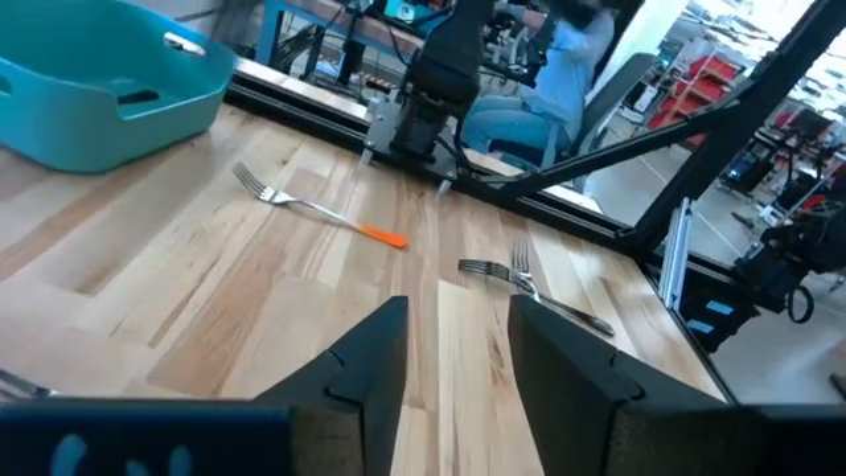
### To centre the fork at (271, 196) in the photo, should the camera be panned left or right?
left

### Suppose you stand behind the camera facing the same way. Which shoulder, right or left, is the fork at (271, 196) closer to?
left

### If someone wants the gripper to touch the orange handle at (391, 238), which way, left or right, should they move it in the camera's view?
left

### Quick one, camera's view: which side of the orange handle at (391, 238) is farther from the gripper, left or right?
left

